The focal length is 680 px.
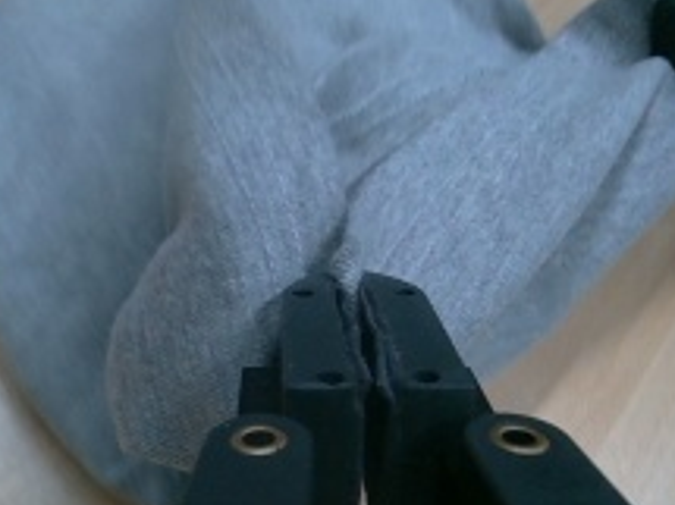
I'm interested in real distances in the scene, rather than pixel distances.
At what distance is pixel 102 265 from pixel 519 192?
95mm

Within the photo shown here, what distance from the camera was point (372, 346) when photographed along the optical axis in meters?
0.091

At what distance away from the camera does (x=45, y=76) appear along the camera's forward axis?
0.626 ft

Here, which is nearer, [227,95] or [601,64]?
[227,95]

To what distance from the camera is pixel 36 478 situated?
5.48 inches

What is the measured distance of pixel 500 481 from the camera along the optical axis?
6.4 centimetres

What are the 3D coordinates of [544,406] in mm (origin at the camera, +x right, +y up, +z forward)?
(59, -44, 197)

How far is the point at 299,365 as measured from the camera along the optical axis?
3.19 inches

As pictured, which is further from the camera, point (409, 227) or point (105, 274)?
point (105, 274)

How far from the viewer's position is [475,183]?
140 mm

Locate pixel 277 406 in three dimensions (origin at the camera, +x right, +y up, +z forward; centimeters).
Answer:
(-0.7, -1.9, 8.3)

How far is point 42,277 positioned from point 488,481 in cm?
12.3

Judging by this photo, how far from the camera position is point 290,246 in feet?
0.365

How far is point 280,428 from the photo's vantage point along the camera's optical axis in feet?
0.232

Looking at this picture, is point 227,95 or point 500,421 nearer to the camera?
point 500,421

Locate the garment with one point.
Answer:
(133, 120)

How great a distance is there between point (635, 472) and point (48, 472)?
6.13 inches

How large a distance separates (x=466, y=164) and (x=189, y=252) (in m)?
0.063
